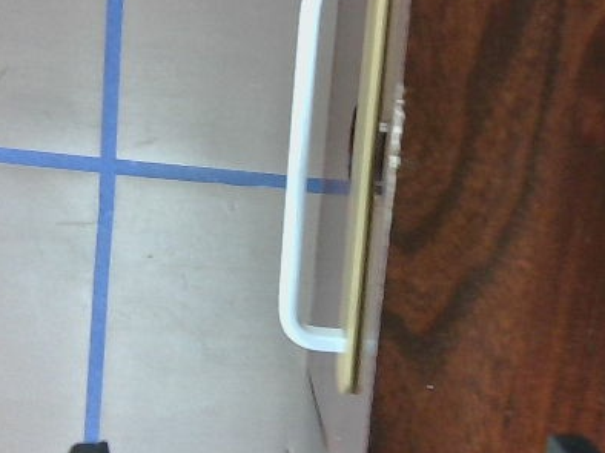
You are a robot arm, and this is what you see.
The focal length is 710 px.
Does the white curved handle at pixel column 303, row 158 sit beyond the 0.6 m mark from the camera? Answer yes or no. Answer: No.
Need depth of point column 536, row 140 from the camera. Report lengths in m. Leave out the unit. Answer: 0.264
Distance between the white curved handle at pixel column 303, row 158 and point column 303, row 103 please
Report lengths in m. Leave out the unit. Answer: 0.024
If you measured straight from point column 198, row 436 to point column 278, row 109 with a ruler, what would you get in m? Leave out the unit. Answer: 0.235
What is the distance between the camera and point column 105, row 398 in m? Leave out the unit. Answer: 0.493
